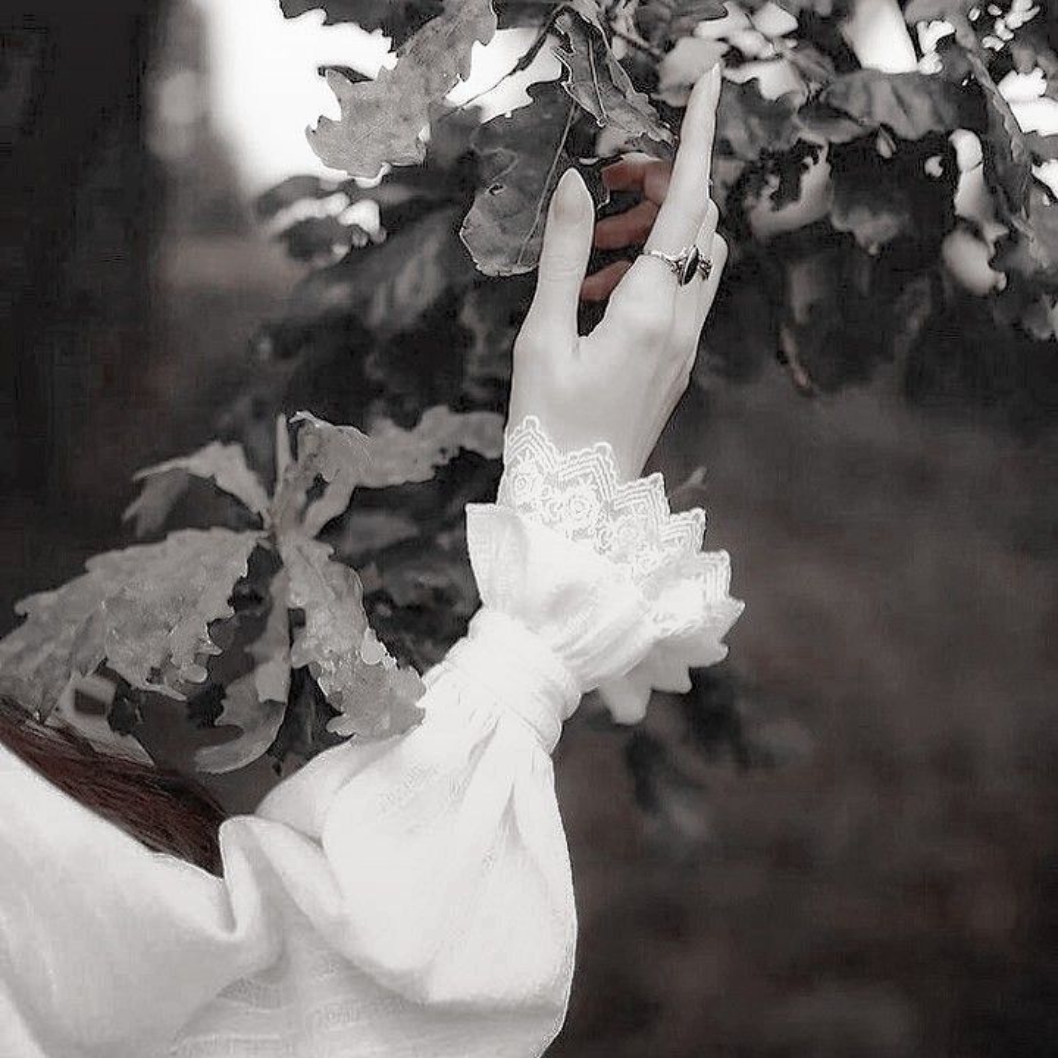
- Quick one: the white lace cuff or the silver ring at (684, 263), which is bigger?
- The white lace cuff.
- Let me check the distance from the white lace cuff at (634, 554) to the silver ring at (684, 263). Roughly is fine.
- 11 centimeters.
